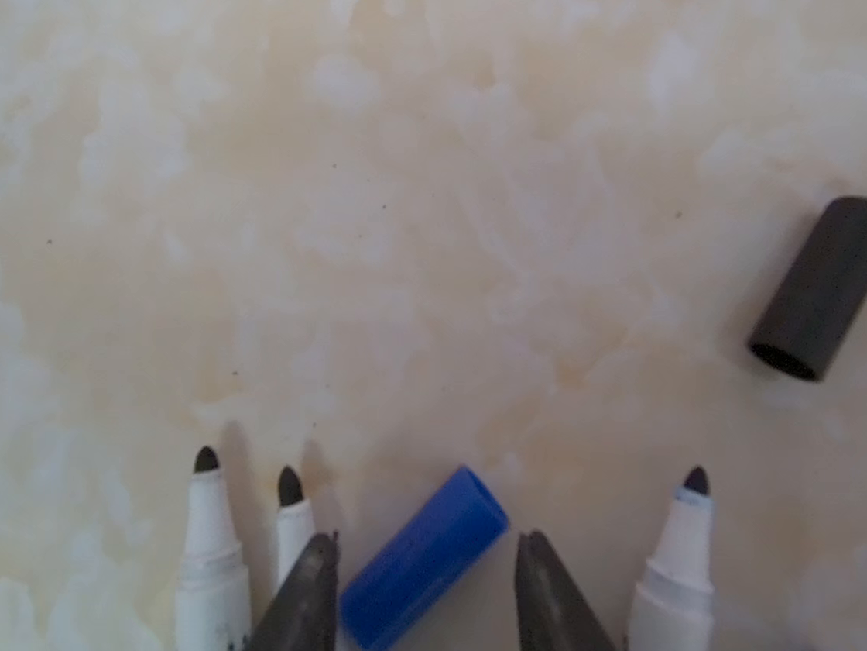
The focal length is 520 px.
Measuring sideways from the black cap near x=803, y=328, which edge of the frame, right or left, could a ruler reach only in the longest distance? Return JSON.
=> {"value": "left"}
If the gripper sweeps from the far left of the camera view to the far right, does it pass the black cap near x=803, y=328 after or before passing its current position? Return JSON.
=> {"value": "after"}
If you pan a magnifier upward starting at the photo's bottom edge, which of the black cap near x=803, y=328 or the blue cap near x=457, y=525 does it pass over first? Return JSON.
=> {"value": "the blue cap"}
